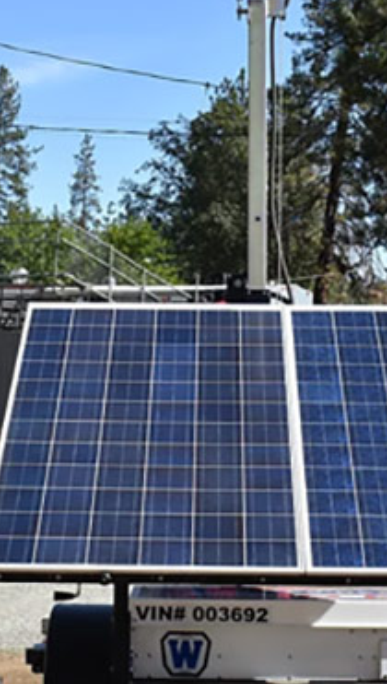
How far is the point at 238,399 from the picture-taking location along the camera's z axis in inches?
271

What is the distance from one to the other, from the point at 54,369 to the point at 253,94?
2.64 meters

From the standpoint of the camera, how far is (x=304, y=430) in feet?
22.2

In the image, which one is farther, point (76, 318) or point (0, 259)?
point (0, 259)

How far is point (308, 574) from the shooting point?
6.04 m

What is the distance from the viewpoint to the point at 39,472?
654cm

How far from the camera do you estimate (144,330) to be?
7293mm

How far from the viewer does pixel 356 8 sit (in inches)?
985

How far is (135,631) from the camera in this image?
21.9 feet

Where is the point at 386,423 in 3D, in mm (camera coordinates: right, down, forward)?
(819, 343, 6769)

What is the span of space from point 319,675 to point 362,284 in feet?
154

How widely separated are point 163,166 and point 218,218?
9.76 meters

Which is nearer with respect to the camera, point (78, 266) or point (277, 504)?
point (277, 504)

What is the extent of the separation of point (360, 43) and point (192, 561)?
17.9 metres

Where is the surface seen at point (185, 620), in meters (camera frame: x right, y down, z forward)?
(-0.03, 1.13, 6.63)

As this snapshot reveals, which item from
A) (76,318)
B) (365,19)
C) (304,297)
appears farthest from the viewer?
(365,19)

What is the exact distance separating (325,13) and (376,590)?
80.8 ft

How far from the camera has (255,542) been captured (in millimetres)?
6188

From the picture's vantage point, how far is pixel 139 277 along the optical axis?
3652cm

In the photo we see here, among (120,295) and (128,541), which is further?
(120,295)

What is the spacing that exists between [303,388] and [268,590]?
0.87 metres

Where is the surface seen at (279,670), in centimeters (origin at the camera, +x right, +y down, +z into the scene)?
(35, 132, 659)

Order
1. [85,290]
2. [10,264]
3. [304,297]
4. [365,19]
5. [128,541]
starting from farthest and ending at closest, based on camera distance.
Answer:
1. [10,264]
2. [85,290]
3. [365,19]
4. [304,297]
5. [128,541]
